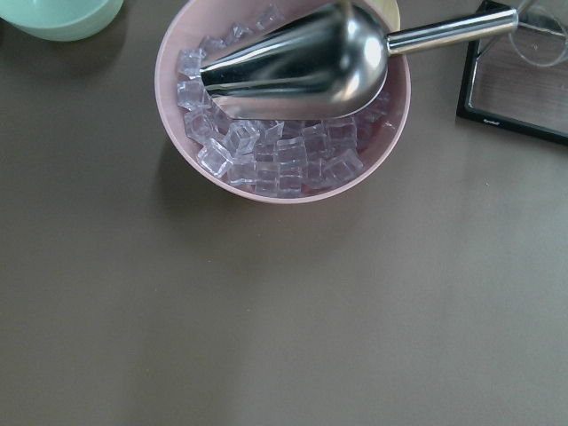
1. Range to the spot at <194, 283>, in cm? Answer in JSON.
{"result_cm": 37.7}
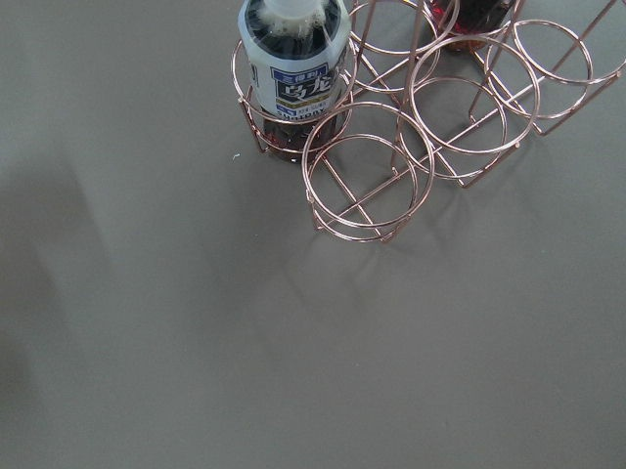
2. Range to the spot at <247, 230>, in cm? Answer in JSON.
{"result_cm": 41.3}
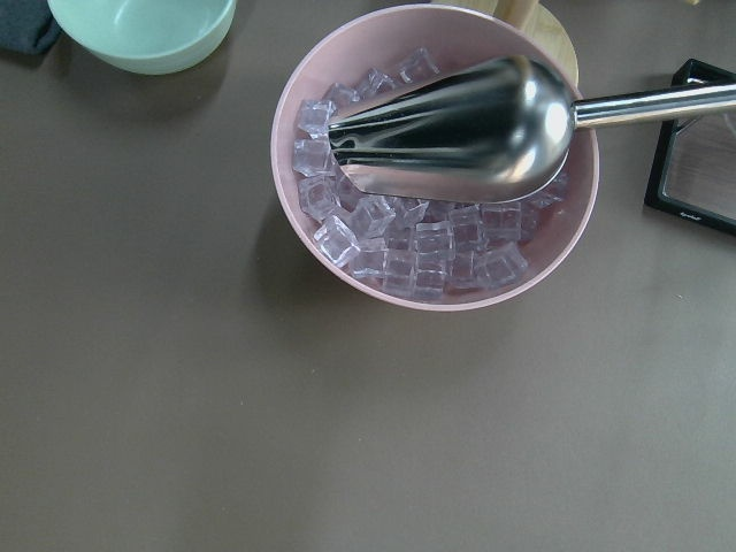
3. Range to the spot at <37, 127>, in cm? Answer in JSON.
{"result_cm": 40.5}
